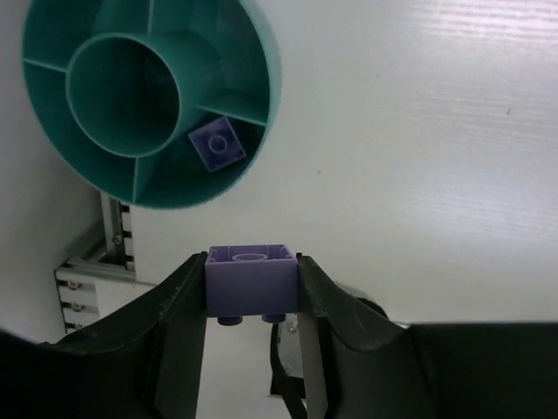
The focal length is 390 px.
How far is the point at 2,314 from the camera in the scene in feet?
1.130

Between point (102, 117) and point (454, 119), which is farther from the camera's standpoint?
point (454, 119)

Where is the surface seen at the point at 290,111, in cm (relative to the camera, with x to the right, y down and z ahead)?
(0.9, -7.7, 30.4)

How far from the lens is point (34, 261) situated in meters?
0.377

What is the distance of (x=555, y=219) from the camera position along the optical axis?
0.317 metres

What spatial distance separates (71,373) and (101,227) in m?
0.469

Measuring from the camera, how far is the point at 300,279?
4.73 inches

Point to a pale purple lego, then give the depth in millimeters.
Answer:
(251,282), 132 millimeters

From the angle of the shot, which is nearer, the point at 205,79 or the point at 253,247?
the point at 253,247

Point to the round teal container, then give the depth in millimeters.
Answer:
(247, 46), 264 millimeters

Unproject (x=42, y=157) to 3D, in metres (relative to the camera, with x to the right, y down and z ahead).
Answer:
(-0.229, -0.050, 0.368)

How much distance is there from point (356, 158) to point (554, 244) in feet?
0.600

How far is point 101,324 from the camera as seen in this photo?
0.081 metres

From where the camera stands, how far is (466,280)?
349mm

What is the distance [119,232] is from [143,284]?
0.070 m

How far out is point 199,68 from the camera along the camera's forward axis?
223 millimetres

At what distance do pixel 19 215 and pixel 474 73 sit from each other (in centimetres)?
40.0

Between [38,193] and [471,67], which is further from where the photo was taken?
[38,193]

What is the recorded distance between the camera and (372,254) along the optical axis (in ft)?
1.145
